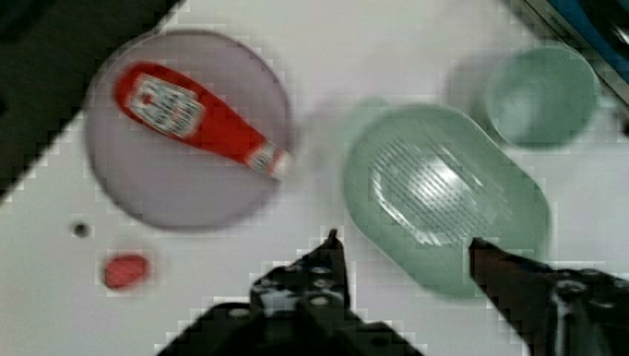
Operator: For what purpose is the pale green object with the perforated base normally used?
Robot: Draining or rinsing food.
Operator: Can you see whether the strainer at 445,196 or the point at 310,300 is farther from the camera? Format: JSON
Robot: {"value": "strainer at 445,196"}
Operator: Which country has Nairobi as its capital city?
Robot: Nairobi is the capital city of Kenya.
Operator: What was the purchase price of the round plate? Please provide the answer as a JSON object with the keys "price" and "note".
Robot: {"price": null, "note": "The purchase price cannot be determined from the photo."}
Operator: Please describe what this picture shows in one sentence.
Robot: The picture shows a white surface holding a greyish-lilac plate with a red bottle on it, a pale green strainer, a pale green cup and a small red item, with dark gripper fingers visible at the lower edge.
